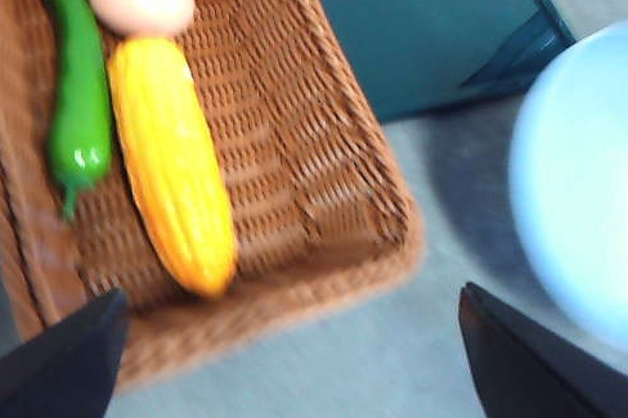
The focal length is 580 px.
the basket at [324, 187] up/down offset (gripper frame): 6.2 cm down.
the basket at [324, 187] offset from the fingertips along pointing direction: 20.9 cm.
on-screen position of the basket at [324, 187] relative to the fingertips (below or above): Above.
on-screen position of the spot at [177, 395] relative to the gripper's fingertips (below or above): Below.
